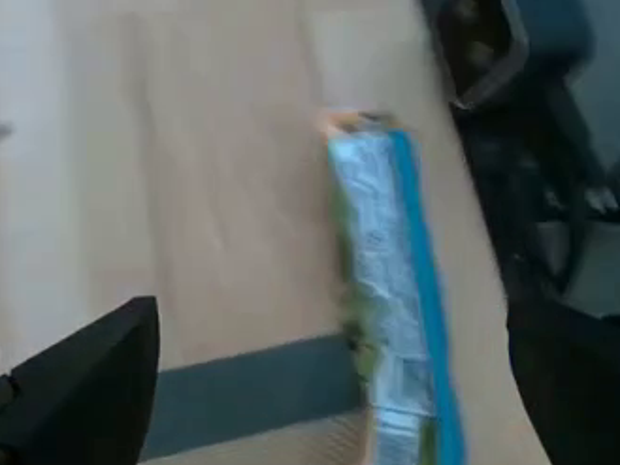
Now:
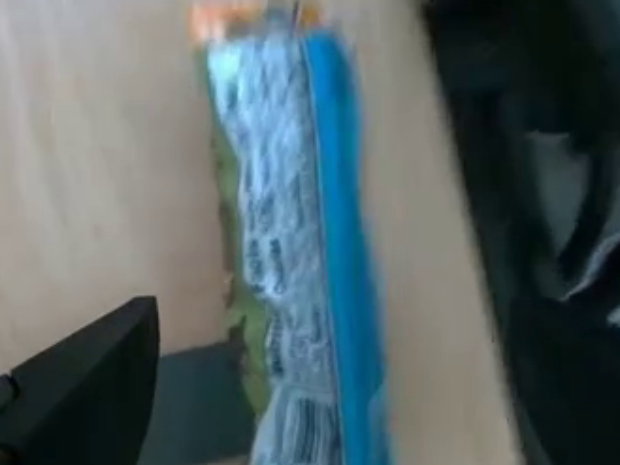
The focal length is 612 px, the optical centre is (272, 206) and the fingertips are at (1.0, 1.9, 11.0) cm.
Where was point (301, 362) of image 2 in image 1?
[402, 335]
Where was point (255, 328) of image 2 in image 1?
[369, 316]
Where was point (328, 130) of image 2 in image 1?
[410, 191]
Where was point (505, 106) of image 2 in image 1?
[513, 184]
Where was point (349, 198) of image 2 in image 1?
[425, 235]
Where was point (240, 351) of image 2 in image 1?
[355, 335]
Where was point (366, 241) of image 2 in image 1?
[434, 263]
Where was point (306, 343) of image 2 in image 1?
[405, 323]
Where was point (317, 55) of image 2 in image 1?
[399, 145]
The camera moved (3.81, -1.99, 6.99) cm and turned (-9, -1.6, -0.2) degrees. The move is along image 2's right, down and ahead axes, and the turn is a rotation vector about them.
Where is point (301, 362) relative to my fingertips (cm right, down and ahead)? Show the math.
Match in image 1: (402, 335)
Lens distortion: small
Without the rotation = (402, 335) rotated by (9, 1.6, 0.2) degrees = (417, 238)
Parallax in y = 238 - 362 = -124 px
Pixels from centre = 238 - 206 = 32 px
Depth = (focal length × move down - pixels from centre × move ahead) / parallax = (612 × (-1.99) - 32 × 6.99) / (-124) = (-1217.88 - 223.68) / (-124) = -1441.56 / (-124) = 11.6 cm
Right of the camera = (x - centre x) × depth / focal length = (301 - 272) × 11.6 / 612 = 0.5 cm
Down from the camera = (y - centre y) × depth / focal length = (362 - 206) × 11.6 / 612 = 3.0 cm
Offset = (right, down, depth) - fingertips = (0.5, 3.0, 11.6) - (1.0, 1.9, 11.0) = (-0.5, 1.1, 0.6) cm
Between the fingers? maybe
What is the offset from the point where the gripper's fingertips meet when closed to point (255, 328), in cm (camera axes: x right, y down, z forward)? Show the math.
Match in image 1: (369, 316)
Lens distortion: small
Without the rotation = (369, 316) rotated by (9, 1.6, 0.2) degrees = (385, 219)
Parallax in x = 385 - 255 = 130 px
Pixels from centre = 385 - 272 = 113 px
Depth = (focal length × move right - pixels from centre × move ahead) / parallax = (612 × 3.81 - 113 × 6.99) / 130 = (2331.72 - 789.87) / 130 = 1541.85 / 130 = 11.9 cm
Right of the camera = (x - centre x) × depth / focal length = (255 - 272) × 11.9 / 612 = -0.3 cm
Down from the camera = (y - centre y) × depth / focal length = (328 - 206) × 11.9 / 612 = 2.4 cm
Offset = (right, down, depth) - fingertips = (-0.3, 2.4, 11.9) - (1.0, 1.9, 11.0) = (-1.3, 0.5, 0.9) cm
Between the fingers? maybe
